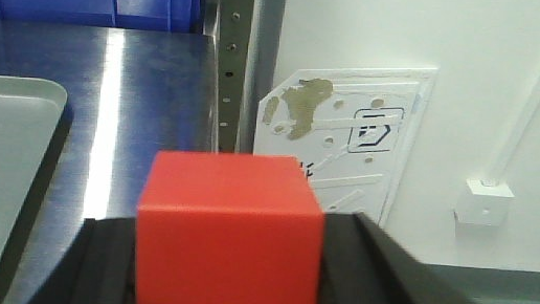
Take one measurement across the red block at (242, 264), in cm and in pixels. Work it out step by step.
Real span ≈ 3.2 cm
Edges: (137, 260), (318, 267)
Apparent span = √((318 − 137)² + (267 − 260)²) = 181 px
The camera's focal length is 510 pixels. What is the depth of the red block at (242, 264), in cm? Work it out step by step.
Distance = focal length × real span ÷ apparent span = 510 × 3.2 ÷ 181 = 9.0 cm
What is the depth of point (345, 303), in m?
0.088
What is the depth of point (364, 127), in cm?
94.7
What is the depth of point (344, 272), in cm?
9.7
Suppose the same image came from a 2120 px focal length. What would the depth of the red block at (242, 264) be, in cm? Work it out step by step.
Distance = focal length × real span ÷ apparent span = 2120 × 3.2 ÷ 181 = 37.5 cm
